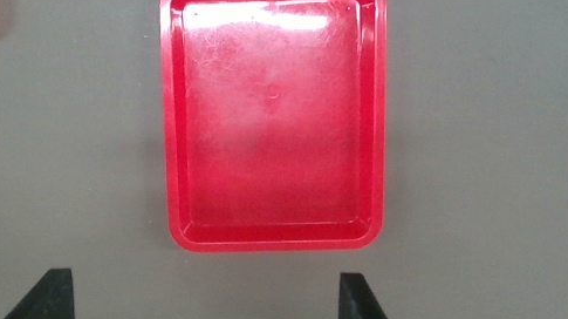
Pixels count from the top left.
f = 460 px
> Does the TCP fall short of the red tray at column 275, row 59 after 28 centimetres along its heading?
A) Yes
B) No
A)
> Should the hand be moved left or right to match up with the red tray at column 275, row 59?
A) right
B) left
A)
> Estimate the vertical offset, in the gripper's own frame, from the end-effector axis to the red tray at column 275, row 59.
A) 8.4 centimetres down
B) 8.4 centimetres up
B)
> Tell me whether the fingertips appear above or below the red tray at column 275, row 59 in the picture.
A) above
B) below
B)
